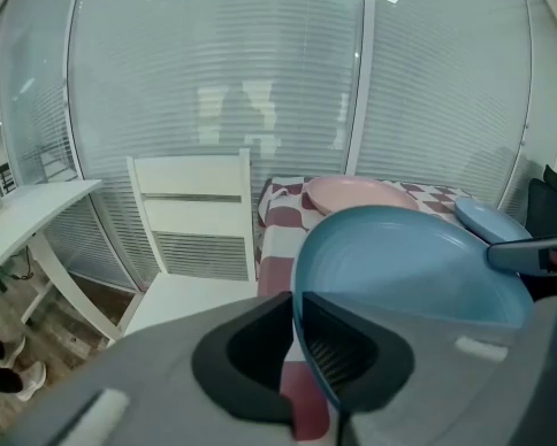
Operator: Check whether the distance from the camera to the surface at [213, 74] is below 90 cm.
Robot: Yes.
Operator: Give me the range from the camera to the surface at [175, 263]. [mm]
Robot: Approximately 670 mm.
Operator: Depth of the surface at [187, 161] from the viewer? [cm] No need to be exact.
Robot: Approximately 37 cm.
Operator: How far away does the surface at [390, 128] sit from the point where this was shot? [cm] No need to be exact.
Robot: Approximately 43 cm.
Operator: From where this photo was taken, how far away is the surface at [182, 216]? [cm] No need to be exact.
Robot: Approximately 45 cm.
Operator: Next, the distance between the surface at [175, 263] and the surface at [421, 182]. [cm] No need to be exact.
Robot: Approximately 104 cm.
